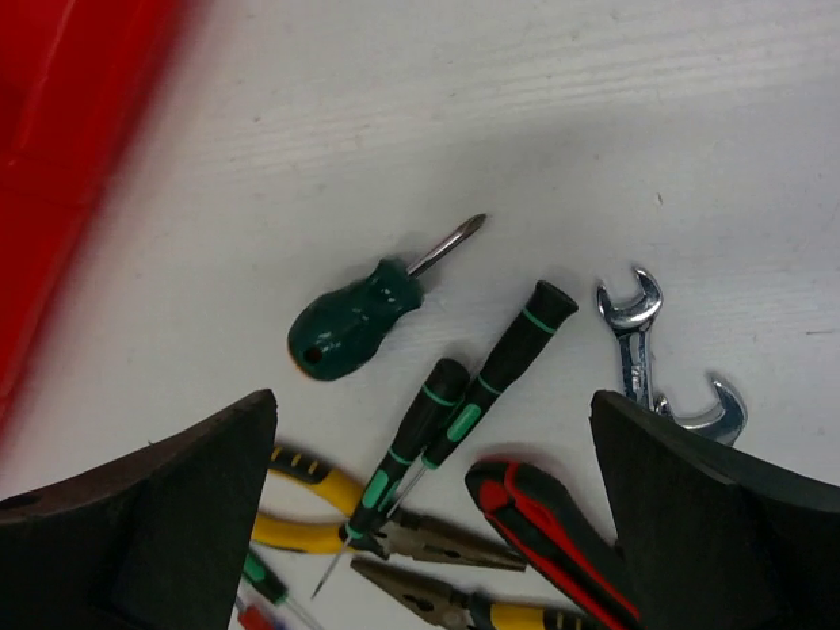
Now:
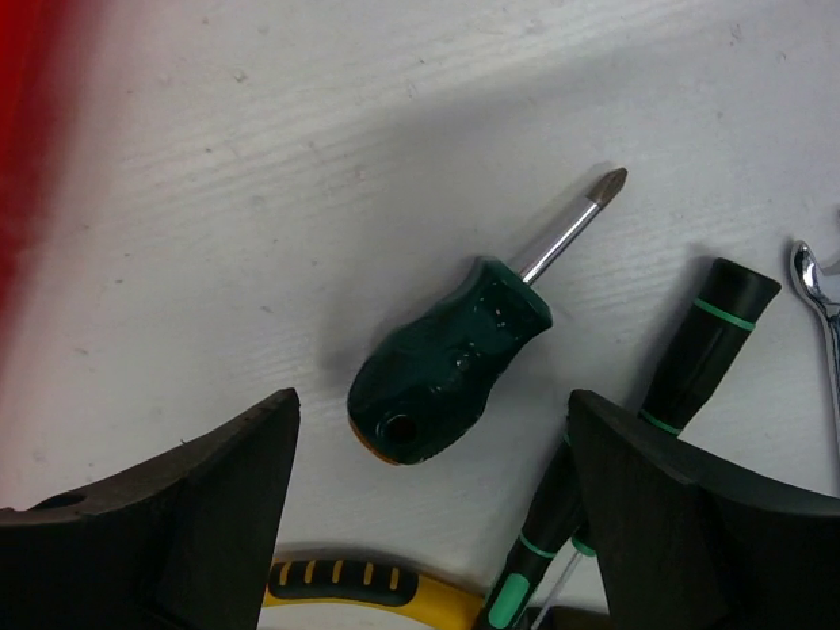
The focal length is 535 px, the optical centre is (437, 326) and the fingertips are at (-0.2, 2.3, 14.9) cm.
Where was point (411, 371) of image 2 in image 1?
[327, 321]
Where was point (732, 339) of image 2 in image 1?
[539, 338]
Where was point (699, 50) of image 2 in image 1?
[544, 145]
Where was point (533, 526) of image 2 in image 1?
[396, 441]
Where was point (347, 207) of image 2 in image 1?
[312, 209]
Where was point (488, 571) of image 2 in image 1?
[372, 472]
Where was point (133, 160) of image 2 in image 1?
[186, 158]
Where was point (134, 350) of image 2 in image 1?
[171, 279]
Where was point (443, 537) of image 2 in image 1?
[345, 441]
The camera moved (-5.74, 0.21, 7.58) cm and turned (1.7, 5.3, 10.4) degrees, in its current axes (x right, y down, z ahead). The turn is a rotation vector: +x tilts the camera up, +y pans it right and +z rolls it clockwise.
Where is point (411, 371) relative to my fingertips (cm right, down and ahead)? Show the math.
Same point in image 1: (327, 321)
Lens distortion: small
Corrected for the turn = (327, 321) rotated by (-1.7, -5.3, -10.4) degrees = (277, 362)
Shift in x = 277 − 411 = -134 px
Pixels from centre = 277 − 437 = -160 px
Depth = (focal length × move right − pixels from centre × move ahead) ÷ shift = (535 × (-5.74) − (-160) × 7.58) ÷ (-134) = (-3070.9 − (-1212.8)) ÷ (-134) = -1858.1 ÷ (-134) = 13.9 cm
Right of the camera = (x − centre x) × depth ÷ focal length = (411 − 437) × 13.9 ÷ 535 = -0.7 cm
Down from the camera = (y − centre y) × depth ÷ focal length = (371 − 326) × 13.9 ÷ 535 = 1.2 cm
Offset = (right, down, depth) − fingertips = (-0.7, 1.2, 13.9) − (-0.2, 2.3, 14.9) = (-0.5, -1.1, -1.0) cm
Would the fingertips close on that exact spot? maybe
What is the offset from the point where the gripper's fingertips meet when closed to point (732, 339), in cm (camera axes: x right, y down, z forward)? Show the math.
Same point in image 1: (539, 338)
Lens distortion: small
Corrected for the turn = (539, 338) rotated by (-1.7, -5.3, -10.4) degrees = (491, 340)
Shift in x = 491 − 732 = -241 px
Pixels from centre = 491 − 437 = 54 px
Depth = (focal length × move right − pixels from centre × move ahead) ÷ shift = (535 × (-5.74) − 54 × 7.58) ÷ (-241) = (-3070.9 − 409.32) ÷ (-241) = -3480.22 ÷ (-241) = 14.4 cm
Right of the camera = (x − centre x) × depth ÷ focal length = (732 − 437) × 14.4 ÷ 535 = 7.9 cm
Down from the camera = (y − centre y) × depth ÷ focal length = (339 − 326) × 14.4 ÷ 535 = 0.3 cm
Offset = (right, down, depth) − fingertips = (7.9, 0.3, 14.4) − (-0.2, 2.3, 14.9) = (8.1, -2.0, -0.5) cm
Would the fingertips close on that exact spot? no
